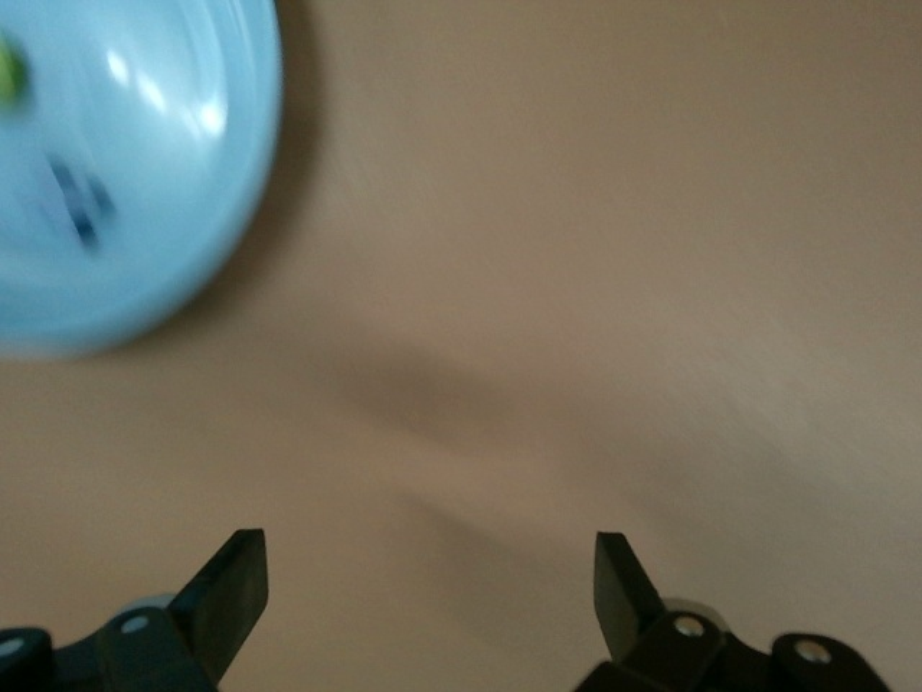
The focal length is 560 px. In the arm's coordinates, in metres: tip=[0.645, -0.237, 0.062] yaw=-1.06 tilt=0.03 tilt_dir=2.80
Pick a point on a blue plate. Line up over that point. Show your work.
Blue plate: pixel (139, 133)
Spot straight below the gripper: (443, 488)
Error right in the picture: about -0.112 m
Error up in the picture: about 0.142 m
Picture right, in the arm's axes = (cos(yaw), sin(yaw)) = (cos(-1.06), sin(-1.06)) = (0.489, -0.872)
Picture up, in the arm's axes = (-sin(yaw), cos(yaw)) = (0.872, 0.489)
Move = error right * picture right + error up * picture up = -0.112 * (0.489, -0.872) + 0.142 * (0.872, 0.489) = (0.069, 0.167) m
Goal = tip + move = (0.645, -0.237) + (0.069, 0.167) = (0.714, -0.070) m
Distance to move = sqrt(0.069^2 + 0.167^2) = 0.181 m
Lined up before moving (within 0.02 m)? 0.181 >= 0.02, so no
